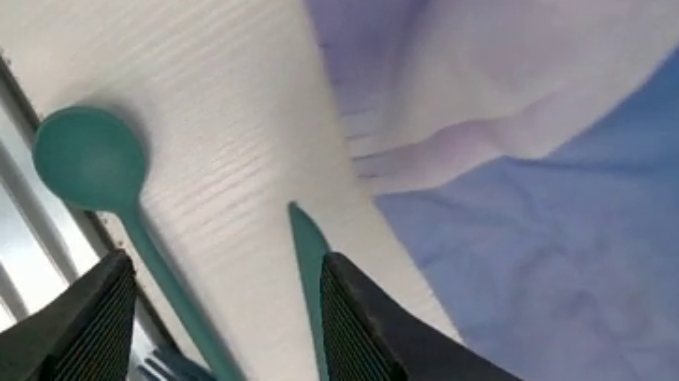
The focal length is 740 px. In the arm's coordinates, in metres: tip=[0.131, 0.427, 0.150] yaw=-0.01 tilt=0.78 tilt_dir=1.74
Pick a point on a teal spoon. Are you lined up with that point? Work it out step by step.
Teal spoon: at (90, 157)
Spot straight below the gripper: (290, 189)
Error right in the picture ~ -0.076 m
Error up in the picture ~ 0.011 m
Picture right, in the arm's axes = (cos(yaw), sin(yaw)) = (cos(-0.01), sin(-0.01)) = (1.000, -0.010)
Picture up, in the arm's axes = (-sin(yaw), cos(yaw)) = (0.010, 1.000)
Move = error right * picture right + error up * picture up = -0.076 * (1.000, -0.010) + 0.011 * (0.010, 1.000) = (-0.076, 0.012) m
New position = tip + move = (0.131, 0.427) + (-0.076, 0.012) = (0.055, 0.439) m
Distance to move = sqrt((-0.076)**2 + 0.012**2) = 0.077 m
Lined up (within 0.02 m)? 0.077 >= 0.02, so no
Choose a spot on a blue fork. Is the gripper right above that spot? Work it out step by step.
Blue fork: at (178, 378)
Spot straight below the gripper: (290, 189)
Error right in the picture ~ -0.045 m
Error up in the picture ~ -0.079 m
Picture right, in the arm's axes = (cos(yaw), sin(yaw)) = (cos(-0.01), sin(-0.01)) = (1.000, -0.010)
Picture up, in the arm's axes = (-sin(yaw), cos(yaw)) = (0.010, 1.000)
Move = error right * picture right + error up * picture up = -0.045 * (1.000, -0.010) + (-0.079) * (0.010, 1.000) = (-0.046, -0.079) m
New position = tip + move = (0.131, 0.427) + (-0.046, -0.079) = (0.085, 0.348) m
Distance to move = sqrt((-0.046)**2 + (-0.079)**2) = 0.091 m
Lined up (within 0.02 m)? 0.091 >= 0.02, so no
